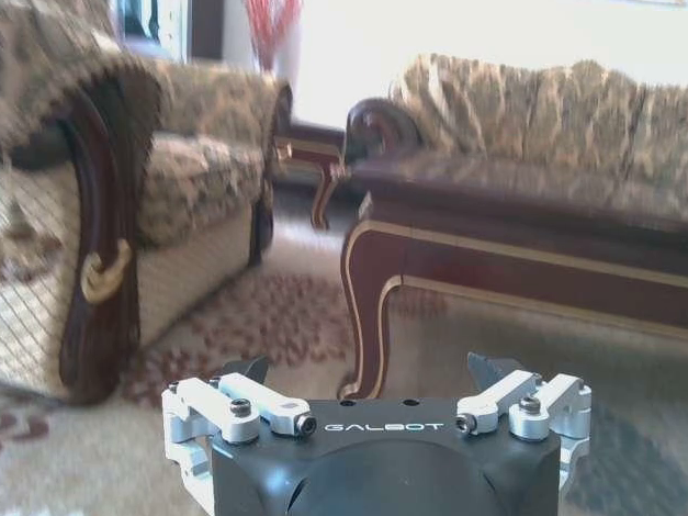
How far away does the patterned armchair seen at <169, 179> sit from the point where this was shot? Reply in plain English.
The distance from the camera to the patterned armchair seen at <169, 179> is 33.4 inches.
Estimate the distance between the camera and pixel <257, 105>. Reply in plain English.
Pixel <257, 105> appears at a camera distance of 52.5 inches.
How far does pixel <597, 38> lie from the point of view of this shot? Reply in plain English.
Pixel <597, 38> appears at a camera distance of 91.3 inches.
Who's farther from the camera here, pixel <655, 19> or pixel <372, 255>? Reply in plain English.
Of pixel <655, 19> and pixel <372, 255>, the one farther from the camera is pixel <655, 19>.
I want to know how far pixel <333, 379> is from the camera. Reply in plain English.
From the look of it, pixel <333, 379> is 39.2 inches from the camera.
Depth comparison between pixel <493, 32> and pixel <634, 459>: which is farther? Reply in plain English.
Seen from the camera, of pixel <493, 32> and pixel <634, 459> the further one is pixel <493, 32>.
